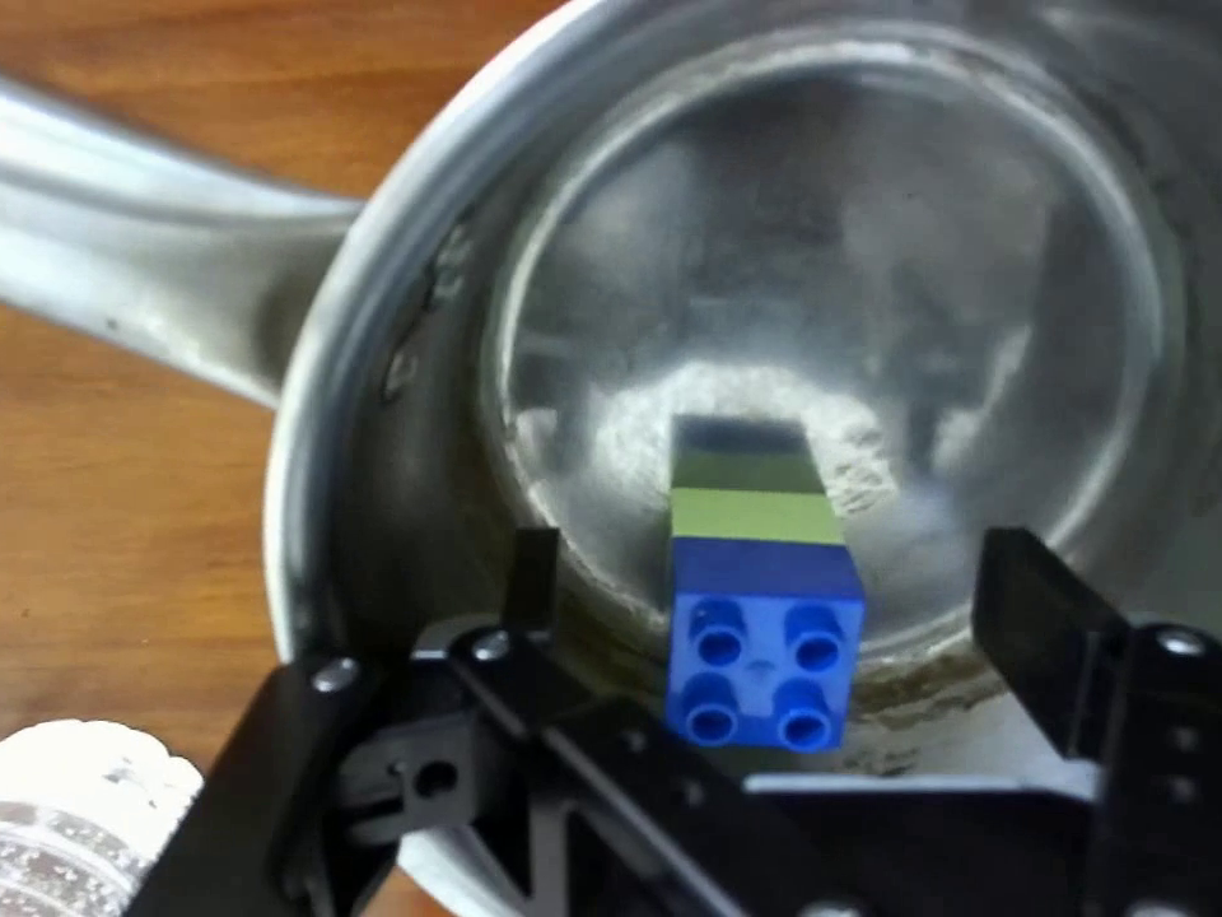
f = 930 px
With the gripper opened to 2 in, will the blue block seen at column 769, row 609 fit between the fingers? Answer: yes
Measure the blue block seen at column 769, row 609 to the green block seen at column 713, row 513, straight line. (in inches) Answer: Estimated: 1.2 in.
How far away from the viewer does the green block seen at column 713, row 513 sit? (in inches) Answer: About 6.7 in from the camera.
